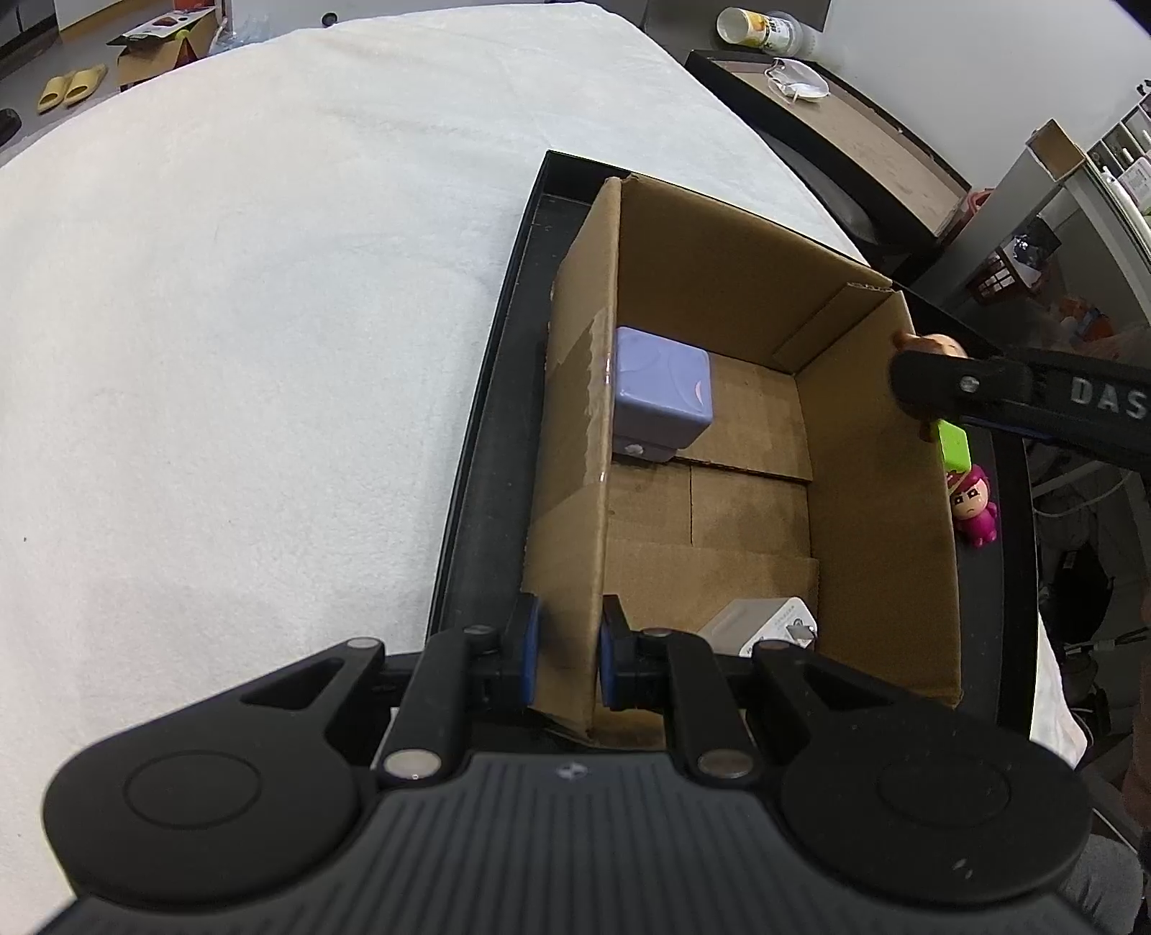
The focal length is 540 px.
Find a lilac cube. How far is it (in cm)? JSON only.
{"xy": [659, 392], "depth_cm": 19.9}
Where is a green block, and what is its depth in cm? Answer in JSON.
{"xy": [953, 447], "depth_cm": 25.8}
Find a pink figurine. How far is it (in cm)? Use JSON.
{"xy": [974, 511], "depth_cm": 27.5}
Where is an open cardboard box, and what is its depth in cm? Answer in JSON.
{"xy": [885, 503], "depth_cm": 19.6}
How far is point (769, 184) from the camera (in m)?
0.37
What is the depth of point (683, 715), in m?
0.07
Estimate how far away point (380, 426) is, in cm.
22.5
